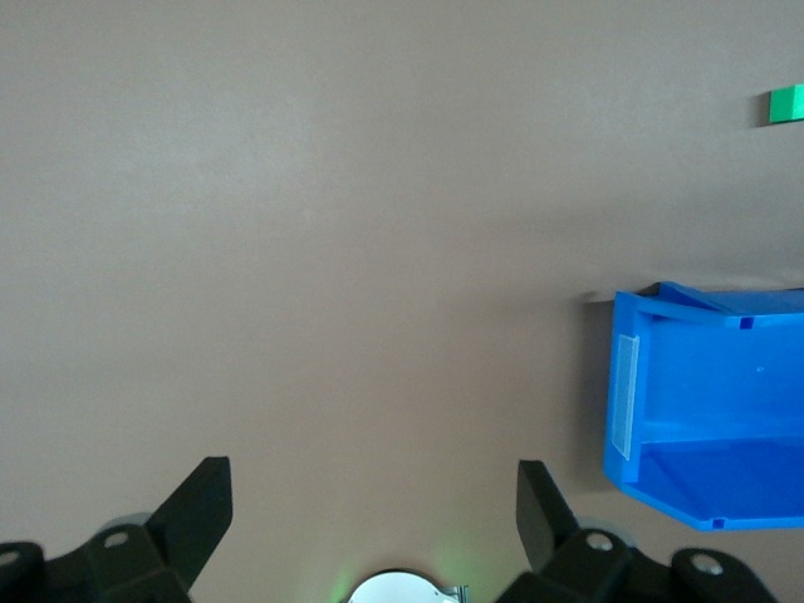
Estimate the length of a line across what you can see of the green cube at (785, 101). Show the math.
True size ≈ 3.8 cm
Edges: (785, 87), (785, 122)
Size in the image = 122 − 87 = 35 px
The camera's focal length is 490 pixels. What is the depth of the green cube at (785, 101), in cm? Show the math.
Depth = focal length × true size / size in the image = 490 × 3.8 / 35 = 53.2 cm
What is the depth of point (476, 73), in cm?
54.2
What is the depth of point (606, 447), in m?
0.626
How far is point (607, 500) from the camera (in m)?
0.668
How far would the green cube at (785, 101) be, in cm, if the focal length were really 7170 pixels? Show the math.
Depth = focal length × true size / size in the image = 7170 × 3.8 / 35 = 778.5 cm
